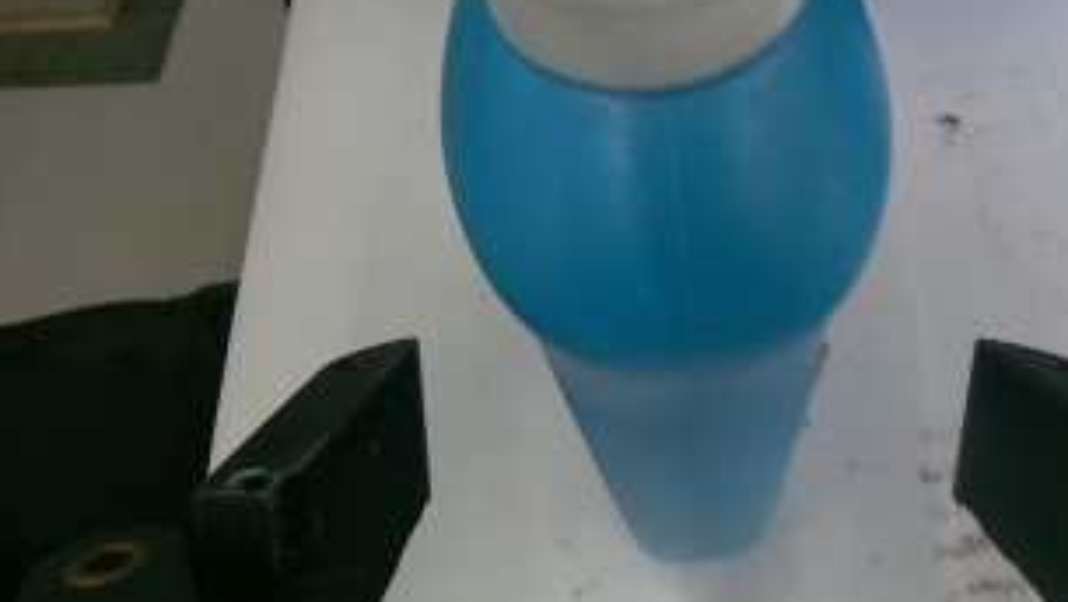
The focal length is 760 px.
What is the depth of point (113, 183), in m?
1.168
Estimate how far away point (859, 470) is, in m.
0.226
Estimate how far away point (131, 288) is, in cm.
109.0
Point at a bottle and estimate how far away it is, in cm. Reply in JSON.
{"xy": [667, 117], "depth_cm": 7.0}
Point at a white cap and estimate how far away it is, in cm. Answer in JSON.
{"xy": [635, 5], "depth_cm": 6.1}
